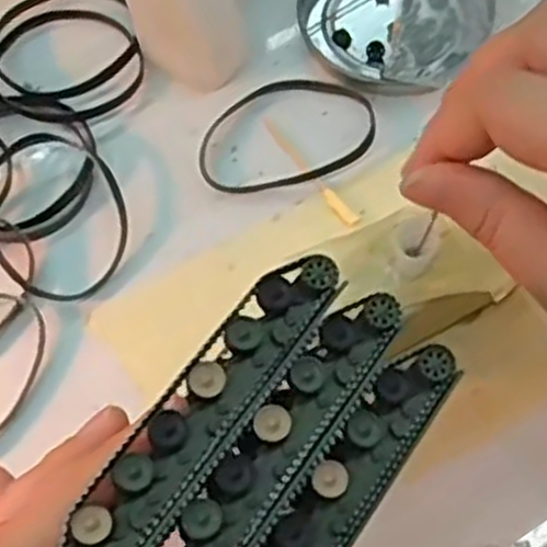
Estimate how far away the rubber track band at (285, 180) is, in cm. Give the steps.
Edge pixels: (198, 153), (376, 119)
Actual size ≈ 7.1 cm
Size in pixels = √((376 − 198)² + (153 − 119)²) = 181 px
Focal length ≈ 870 px
Depth = focal length × actual size / size in pixels = 870 × 7.1 / 181 = 34.1 cm
